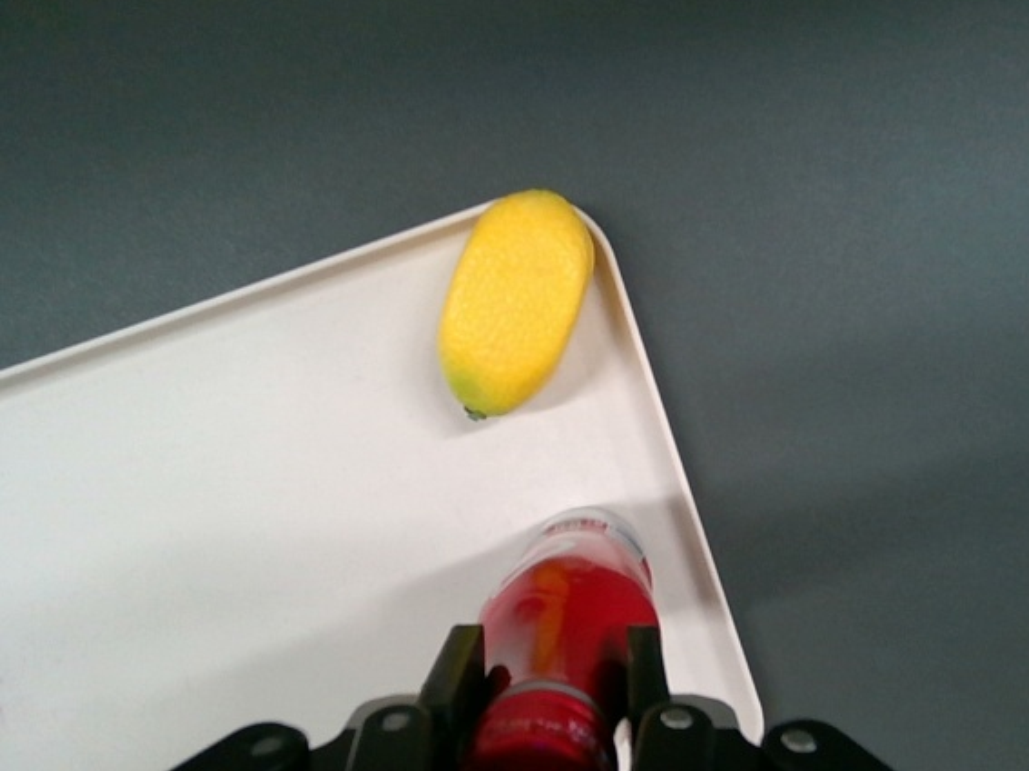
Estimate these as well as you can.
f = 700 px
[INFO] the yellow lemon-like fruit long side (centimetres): 8.7
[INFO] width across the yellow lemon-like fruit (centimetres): 4.4
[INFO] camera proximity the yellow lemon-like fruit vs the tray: yellow lemon-like fruit
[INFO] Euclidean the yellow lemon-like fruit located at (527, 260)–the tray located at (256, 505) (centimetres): 15.5
